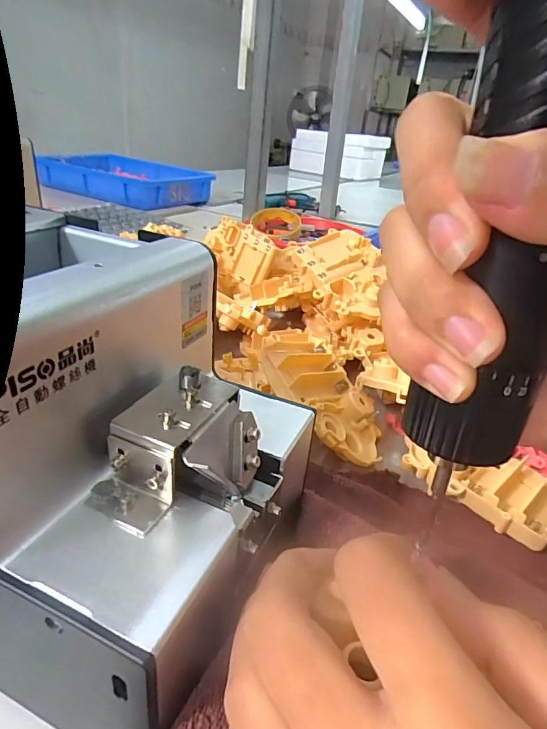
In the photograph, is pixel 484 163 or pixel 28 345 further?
pixel 28 345

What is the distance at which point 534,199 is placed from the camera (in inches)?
3.42

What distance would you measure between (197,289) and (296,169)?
2.242 m

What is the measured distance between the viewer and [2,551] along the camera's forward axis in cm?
12.4

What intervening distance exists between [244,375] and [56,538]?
0.726ft

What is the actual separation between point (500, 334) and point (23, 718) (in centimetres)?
19.9

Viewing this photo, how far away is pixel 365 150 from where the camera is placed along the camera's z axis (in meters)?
2.087

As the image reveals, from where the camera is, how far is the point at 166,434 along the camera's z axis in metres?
0.147

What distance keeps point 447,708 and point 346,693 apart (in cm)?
2.1

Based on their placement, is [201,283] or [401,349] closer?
[401,349]

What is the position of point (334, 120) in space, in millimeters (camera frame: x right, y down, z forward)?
(159, -637, 1180)

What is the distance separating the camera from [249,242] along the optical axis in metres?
0.495

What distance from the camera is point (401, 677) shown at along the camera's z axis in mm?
90

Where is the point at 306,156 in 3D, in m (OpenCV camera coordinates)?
(0.161, -1.012, 2.197)

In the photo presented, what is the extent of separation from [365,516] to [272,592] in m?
0.137

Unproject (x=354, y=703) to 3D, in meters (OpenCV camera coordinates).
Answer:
(0.017, 0.069, 0.092)

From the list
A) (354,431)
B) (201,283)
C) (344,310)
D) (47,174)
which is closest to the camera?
(201,283)

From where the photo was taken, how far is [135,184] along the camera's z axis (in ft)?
3.106

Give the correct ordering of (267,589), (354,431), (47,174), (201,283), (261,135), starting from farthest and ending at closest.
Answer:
(47,174)
(261,135)
(354,431)
(201,283)
(267,589)

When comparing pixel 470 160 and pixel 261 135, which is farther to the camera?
pixel 261 135

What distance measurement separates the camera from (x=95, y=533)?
0.448 ft

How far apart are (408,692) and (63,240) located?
0.717 feet

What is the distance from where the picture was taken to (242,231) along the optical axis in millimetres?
501
